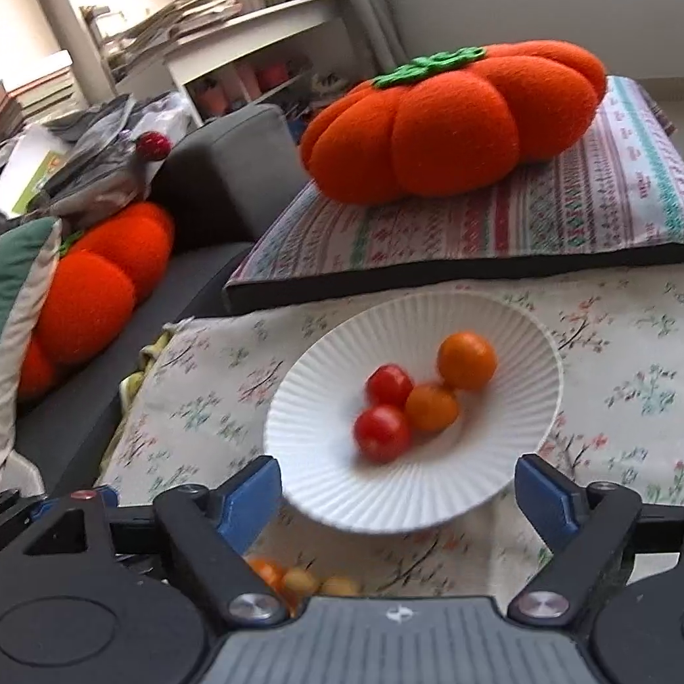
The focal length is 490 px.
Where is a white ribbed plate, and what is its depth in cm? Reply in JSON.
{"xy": [461, 467], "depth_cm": 30.0}
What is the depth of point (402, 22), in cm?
170.7
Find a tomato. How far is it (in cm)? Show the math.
Position in the image: (381, 429)
Opposite edges: (370, 409), (395, 458)
Apparent size = √((395 - 370)² + (458 - 409)²) = 55 px
Actual size ≈ 3.8 cm
Depth = focal length × actual size / apparent size = 490 × 3.8 / 55 = 33.9 cm
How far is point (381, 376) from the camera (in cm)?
36.0
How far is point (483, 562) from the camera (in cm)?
26.5
